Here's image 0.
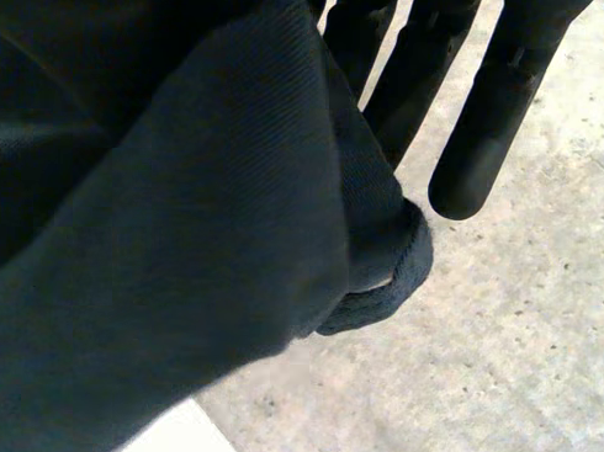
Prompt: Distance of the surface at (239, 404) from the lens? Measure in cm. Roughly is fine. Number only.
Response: 63

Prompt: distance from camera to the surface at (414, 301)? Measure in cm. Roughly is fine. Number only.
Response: 59

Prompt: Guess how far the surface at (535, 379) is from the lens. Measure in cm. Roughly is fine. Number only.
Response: 55

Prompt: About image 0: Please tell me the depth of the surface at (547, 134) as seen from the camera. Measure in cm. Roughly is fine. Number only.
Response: 58

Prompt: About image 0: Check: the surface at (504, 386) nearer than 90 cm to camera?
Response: yes

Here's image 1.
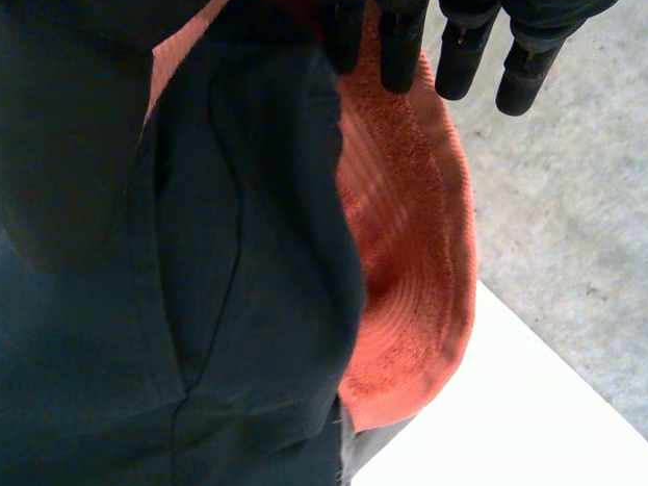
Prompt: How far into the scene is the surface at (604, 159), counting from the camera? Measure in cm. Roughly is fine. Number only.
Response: 55

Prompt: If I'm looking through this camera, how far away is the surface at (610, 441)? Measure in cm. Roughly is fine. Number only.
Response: 60

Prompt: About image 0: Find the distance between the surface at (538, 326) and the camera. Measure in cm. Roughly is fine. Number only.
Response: 56

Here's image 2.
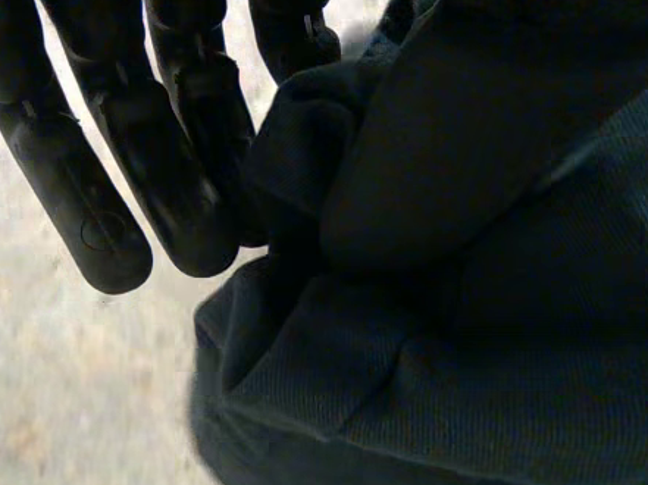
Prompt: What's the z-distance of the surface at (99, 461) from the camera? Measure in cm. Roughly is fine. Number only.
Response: 48

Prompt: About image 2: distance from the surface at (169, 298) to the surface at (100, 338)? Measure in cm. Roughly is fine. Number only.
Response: 7

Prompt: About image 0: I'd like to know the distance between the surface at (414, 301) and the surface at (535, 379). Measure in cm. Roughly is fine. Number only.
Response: 16

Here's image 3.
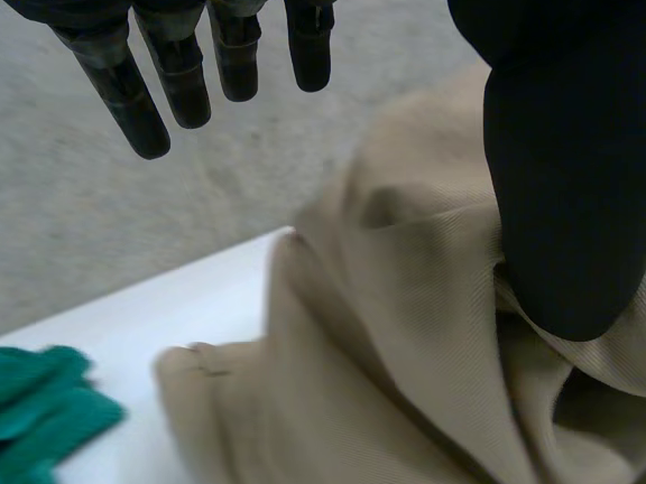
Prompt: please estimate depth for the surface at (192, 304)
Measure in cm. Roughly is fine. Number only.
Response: 57

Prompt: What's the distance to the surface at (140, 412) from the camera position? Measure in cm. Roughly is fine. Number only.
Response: 42

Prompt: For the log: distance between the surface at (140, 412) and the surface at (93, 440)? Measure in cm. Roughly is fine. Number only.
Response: 4

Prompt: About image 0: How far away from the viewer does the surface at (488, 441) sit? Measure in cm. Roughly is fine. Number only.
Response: 56

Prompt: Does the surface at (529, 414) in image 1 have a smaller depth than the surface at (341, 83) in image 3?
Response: yes

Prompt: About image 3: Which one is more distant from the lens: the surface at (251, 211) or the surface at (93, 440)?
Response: surface at (251, 211)

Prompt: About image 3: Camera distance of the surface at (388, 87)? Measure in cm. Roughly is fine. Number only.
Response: 79

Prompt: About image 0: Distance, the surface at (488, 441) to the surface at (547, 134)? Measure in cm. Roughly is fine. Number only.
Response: 37

